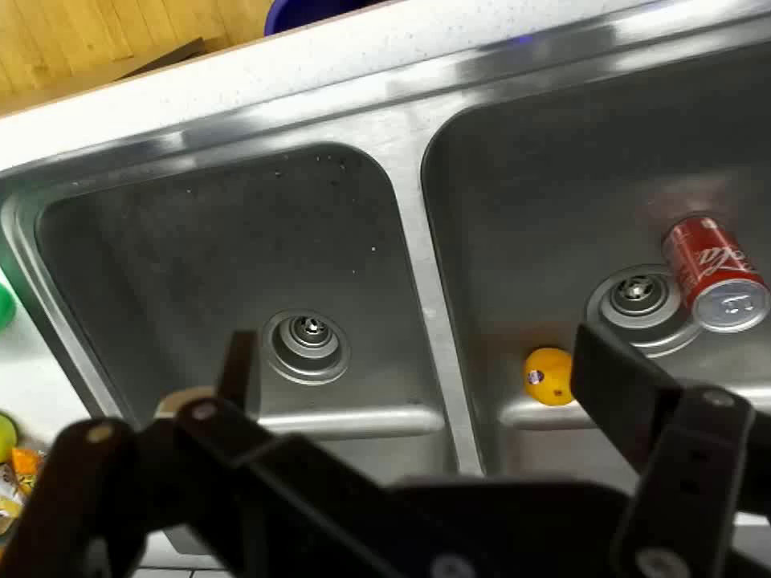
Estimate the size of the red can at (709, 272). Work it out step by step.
Real size ≈ 11.4 cm
Opposite edges: (677, 223), (747, 328)
Size in pixels = sqrt((747 - 677)^2 + (328 - 223)^2) = 126 px
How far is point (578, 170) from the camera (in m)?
0.541
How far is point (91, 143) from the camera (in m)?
0.493
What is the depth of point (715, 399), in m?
0.111
